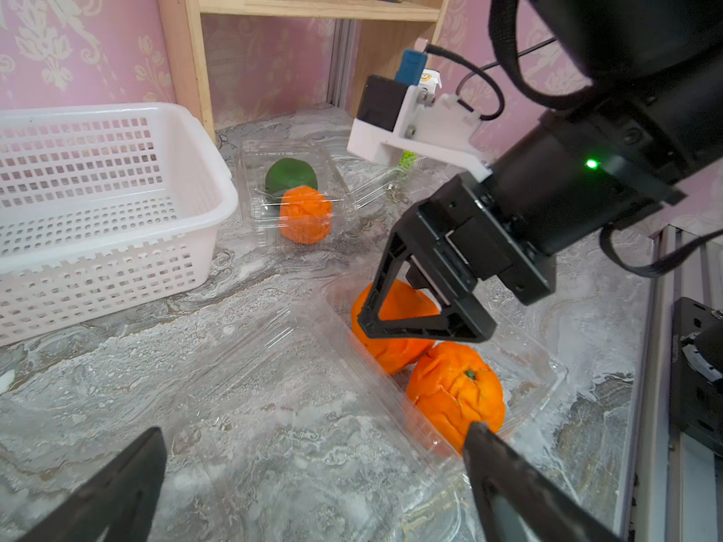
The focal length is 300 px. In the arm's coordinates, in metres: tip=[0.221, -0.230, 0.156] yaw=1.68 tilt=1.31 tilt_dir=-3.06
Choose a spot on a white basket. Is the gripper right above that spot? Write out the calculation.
White basket: at (72, 262)
Spot straight below the gripper: (292, 534)
Offset right in the image ~ -0.168 m
Offset up in the image ~ 0.126 m
Image right, in the arm's axes = (cos(yaw), sin(yaw)) = (cos(1.68), sin(1.68)) = (-0.109, 0.994)
Image up, in the arm's axes = (-sin(yaw), cos(yaw)) = (-0.994, -0.109)
Move = offset right * image right + offset up * image up = -0.168 * (-0.109, 0.994) + 0.126 * (-0.994, -0.109) = (-0.107, -0.181) m
New position = tip + move = (0.221, -0.230) + (-0.107, -0.181) = (0.114, -0.411) m
Distance to move = sqrt((-0.107)**2 + (-0.181)**2) = 0.210 m
Lined up (within 0.02 m)? 0.210 >= 0.02, so no
